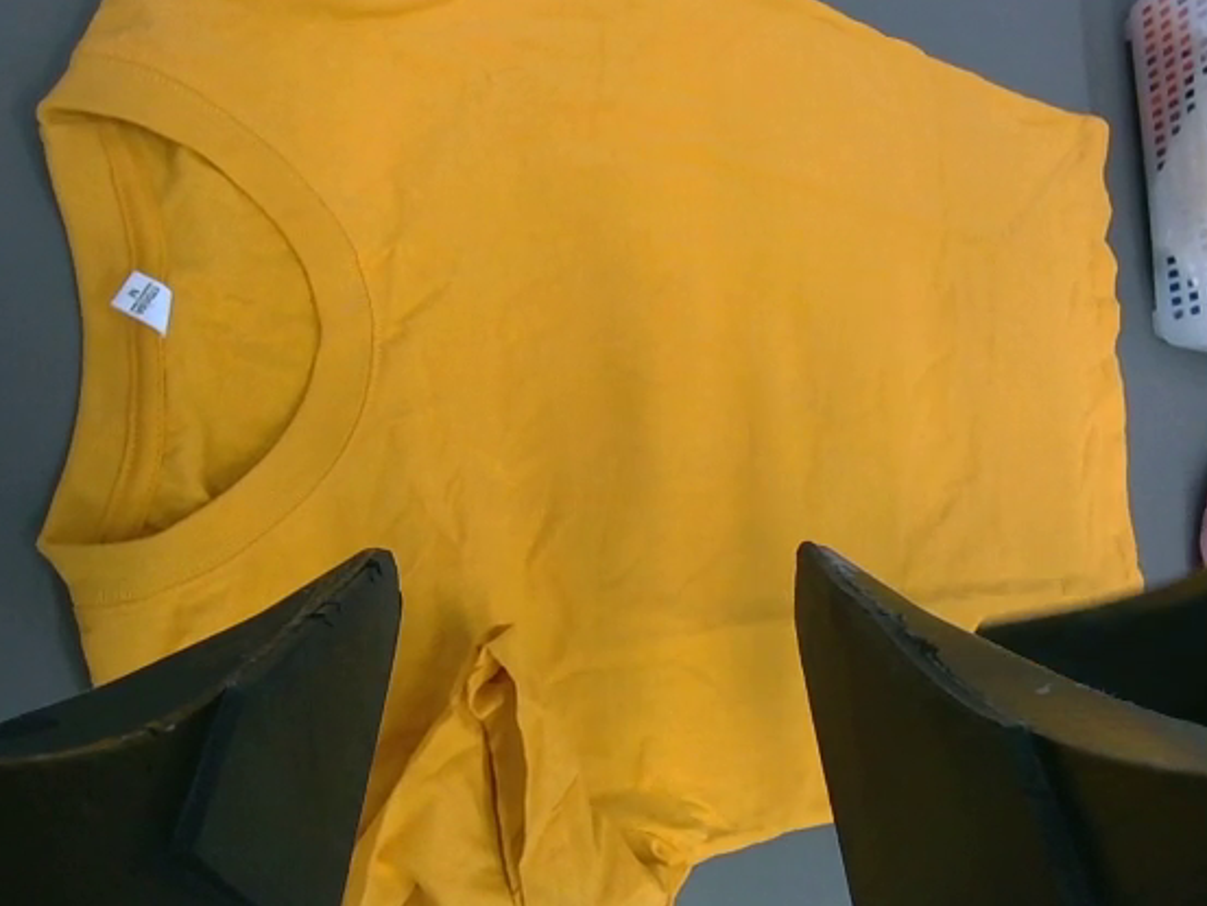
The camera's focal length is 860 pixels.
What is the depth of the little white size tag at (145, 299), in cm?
25.0
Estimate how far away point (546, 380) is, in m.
0.36
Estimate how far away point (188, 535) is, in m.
0.27
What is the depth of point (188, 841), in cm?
7.4
